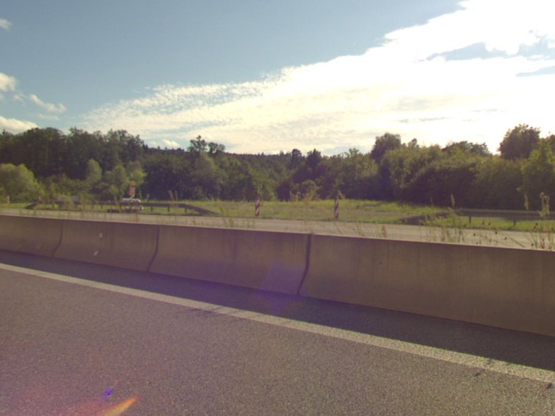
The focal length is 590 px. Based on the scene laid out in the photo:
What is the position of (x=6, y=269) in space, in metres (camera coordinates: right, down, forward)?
(-5.08, 1.12, 11.46)

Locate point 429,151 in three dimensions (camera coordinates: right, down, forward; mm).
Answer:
(14241, -5176, 54851)

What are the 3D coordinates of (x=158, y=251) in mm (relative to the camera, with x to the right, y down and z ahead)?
(-2050, 724, 10490)

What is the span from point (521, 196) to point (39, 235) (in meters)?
34.4

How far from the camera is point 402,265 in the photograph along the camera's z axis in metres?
7.08

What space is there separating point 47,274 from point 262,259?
433 centimetres

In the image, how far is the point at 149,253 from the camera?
10673mm

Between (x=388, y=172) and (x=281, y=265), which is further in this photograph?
(x=388, y=172)

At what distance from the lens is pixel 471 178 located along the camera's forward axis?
4413 centimetres

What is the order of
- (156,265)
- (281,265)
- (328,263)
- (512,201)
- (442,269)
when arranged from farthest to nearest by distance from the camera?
(512,201) → (156,265) → (281,265) → (328,263) → (442,269)

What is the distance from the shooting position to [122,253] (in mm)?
11231

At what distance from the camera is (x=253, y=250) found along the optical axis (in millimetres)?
8873

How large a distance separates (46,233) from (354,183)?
57340mm

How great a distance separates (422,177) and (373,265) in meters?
42.5

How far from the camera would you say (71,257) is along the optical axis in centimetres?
1228

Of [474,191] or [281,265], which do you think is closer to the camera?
[281,265]

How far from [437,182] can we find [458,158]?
442cm

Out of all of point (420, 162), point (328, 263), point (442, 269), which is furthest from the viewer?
point (420, 162)

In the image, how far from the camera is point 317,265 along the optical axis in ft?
26.2

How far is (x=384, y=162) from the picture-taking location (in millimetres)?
58488

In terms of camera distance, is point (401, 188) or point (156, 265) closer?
point (156, 265)

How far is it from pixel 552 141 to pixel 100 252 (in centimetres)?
3148

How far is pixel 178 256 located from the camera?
1007 centimetres
